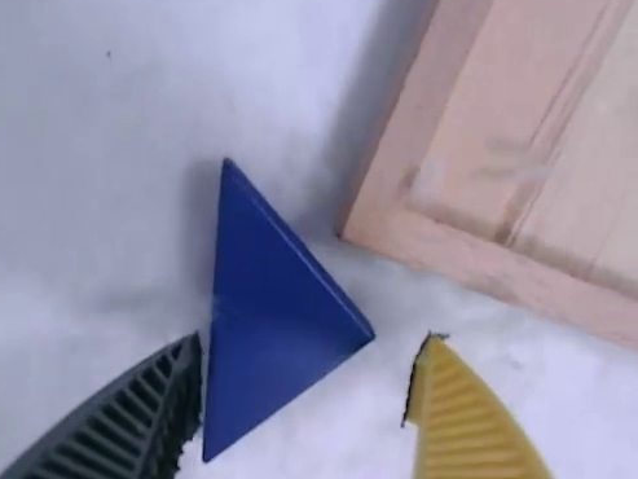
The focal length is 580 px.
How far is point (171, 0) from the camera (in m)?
0.116
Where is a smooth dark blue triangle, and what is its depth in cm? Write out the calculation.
Pixel: (287, 325)
Opposite edges: (214, 310), (366, 321)
Apparent span = √((366 − 214)² + (321 − 310)²) = 152 px
Actual span ≈ 3.1 cm
Depth = focal length × actual span ÷ apparent span = 580 × 3.1 ÷ 152 = 11.8 cm
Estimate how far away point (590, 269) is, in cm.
12.6
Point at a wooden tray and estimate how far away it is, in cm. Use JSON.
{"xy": [506, 180], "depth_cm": 12.2}
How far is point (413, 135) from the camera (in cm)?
11.8
